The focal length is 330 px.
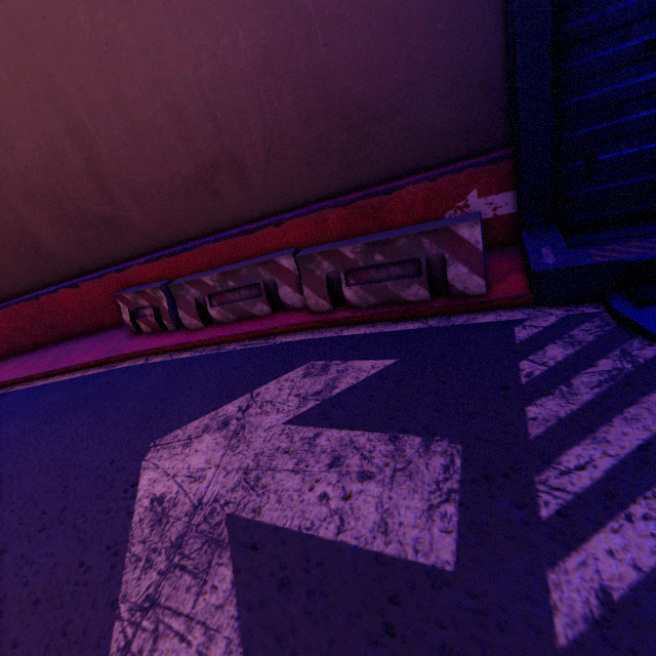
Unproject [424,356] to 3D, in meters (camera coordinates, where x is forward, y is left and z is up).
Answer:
(3.53, -1.04, -0.30)

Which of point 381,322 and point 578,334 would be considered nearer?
point 578,334

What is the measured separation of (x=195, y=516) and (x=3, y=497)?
2.81 m

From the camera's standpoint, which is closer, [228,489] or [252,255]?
[228,489]

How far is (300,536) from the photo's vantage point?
2268 mm

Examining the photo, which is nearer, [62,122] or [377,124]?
[377,124]

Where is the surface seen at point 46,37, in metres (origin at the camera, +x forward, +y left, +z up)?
(5.63, 4.83, 4.99)

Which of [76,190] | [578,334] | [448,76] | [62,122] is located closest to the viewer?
[578,334]

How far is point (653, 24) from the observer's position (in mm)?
3350

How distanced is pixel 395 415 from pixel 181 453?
223 centimetres

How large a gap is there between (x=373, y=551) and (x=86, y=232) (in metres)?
8.64

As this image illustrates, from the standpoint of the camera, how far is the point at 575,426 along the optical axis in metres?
2.33

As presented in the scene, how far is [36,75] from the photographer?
234 inches

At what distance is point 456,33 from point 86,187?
7.29m

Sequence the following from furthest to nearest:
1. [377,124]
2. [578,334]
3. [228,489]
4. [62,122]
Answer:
[62,122] → [377,124] → [578,334] → [228,489]

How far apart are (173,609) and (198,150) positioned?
661 centimetres

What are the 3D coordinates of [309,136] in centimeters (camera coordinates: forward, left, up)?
(554, 32, 323)

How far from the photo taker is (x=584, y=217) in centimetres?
442

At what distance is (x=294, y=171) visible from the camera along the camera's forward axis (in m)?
5.89

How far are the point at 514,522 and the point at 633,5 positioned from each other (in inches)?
199

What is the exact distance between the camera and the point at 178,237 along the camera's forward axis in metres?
7.15

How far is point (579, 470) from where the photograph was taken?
2.07m

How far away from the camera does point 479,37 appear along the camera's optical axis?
425 centimetres
